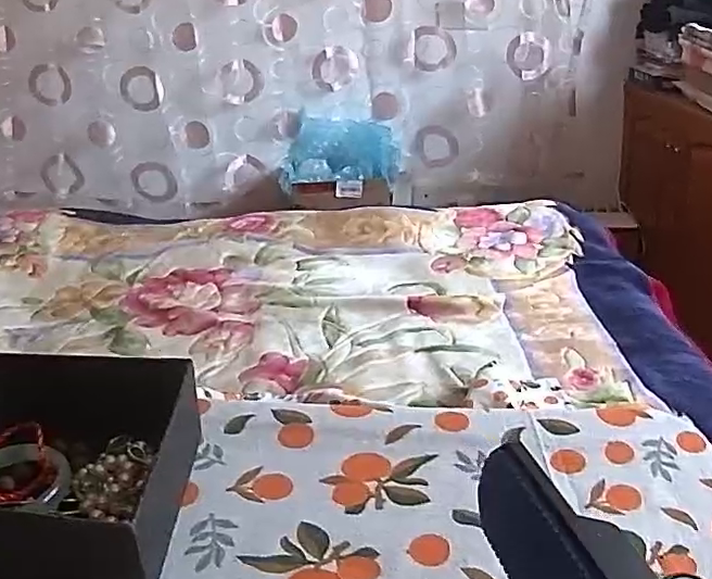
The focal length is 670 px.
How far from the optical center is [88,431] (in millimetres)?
361

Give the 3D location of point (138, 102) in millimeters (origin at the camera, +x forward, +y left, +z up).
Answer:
(2044, 697, 614)

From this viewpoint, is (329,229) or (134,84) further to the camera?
(134,84)

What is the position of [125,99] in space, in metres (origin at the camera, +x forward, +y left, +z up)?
(2.037, 0.741, 0.627)

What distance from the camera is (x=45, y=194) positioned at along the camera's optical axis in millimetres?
2152

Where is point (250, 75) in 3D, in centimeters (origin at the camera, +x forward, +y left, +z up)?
(204.8, 32.3, 68.4)

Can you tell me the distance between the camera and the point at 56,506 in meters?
0.294

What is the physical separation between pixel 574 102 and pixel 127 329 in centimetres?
165.8

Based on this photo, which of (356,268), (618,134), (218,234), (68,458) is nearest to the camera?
(68,458)

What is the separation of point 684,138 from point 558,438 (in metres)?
1.696

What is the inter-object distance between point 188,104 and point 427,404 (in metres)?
1.528

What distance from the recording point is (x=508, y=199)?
7.265 feet

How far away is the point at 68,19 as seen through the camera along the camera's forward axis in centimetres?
190.7

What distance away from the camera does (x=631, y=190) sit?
214.6 cm

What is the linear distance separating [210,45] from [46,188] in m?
0.775

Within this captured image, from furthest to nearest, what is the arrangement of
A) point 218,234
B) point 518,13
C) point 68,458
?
point 518,13 → point 218,234 → point 68,458

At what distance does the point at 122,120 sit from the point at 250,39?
0.506 m

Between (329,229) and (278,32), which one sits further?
(278,32)

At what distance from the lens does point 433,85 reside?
2082 millimetres

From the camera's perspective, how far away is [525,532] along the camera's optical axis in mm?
100

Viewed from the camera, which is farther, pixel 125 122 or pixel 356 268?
pixel 125 122

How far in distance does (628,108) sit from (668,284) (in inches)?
23.72

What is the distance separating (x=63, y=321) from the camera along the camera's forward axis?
43.77 inches
